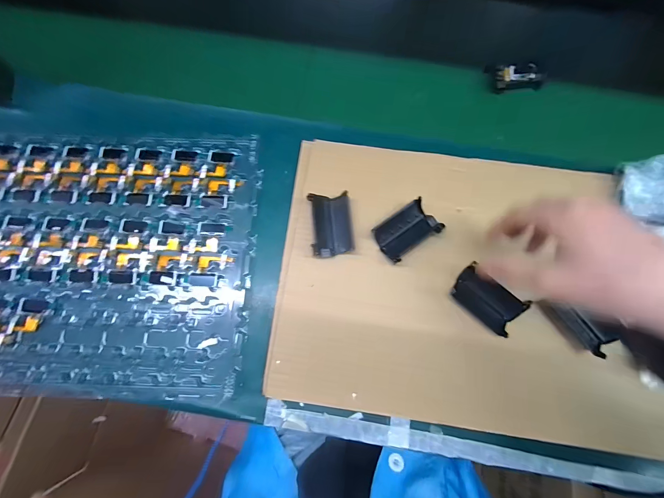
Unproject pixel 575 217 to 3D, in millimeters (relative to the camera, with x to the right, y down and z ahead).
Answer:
(174, -23, 208)

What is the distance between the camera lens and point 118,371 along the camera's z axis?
303 mm

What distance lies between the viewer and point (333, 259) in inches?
12.92

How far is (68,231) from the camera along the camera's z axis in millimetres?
339

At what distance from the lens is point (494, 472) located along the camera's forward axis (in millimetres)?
622

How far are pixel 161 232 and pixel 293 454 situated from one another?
1.091 ft

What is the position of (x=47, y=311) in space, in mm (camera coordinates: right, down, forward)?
(-308, 67, 317)

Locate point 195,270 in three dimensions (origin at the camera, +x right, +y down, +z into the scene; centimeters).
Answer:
(-15.4, 2.4, 33.0)

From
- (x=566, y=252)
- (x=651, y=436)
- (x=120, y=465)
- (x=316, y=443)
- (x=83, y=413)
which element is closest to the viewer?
(x=566, y=252)

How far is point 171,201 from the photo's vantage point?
0.351m

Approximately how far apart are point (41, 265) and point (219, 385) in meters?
0.242

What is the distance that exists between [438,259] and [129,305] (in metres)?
0.347

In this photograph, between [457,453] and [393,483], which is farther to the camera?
[393,483]

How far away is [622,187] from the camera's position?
34.0 cm

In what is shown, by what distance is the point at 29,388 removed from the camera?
29.2 centimetres

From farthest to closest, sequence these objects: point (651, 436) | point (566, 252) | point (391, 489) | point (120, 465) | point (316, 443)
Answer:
point (120, 465) > point (316, 443) > point (391, 489) > point (651, 436) > point (566, 252)

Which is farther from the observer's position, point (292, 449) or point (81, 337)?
point (292, 449)

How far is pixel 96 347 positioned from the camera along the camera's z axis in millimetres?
312

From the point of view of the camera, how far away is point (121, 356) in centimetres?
30.6

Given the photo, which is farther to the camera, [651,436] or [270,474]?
[270,474]

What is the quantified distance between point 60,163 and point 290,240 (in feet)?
1.005

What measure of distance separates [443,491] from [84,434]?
2.418 ft

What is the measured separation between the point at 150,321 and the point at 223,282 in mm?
86
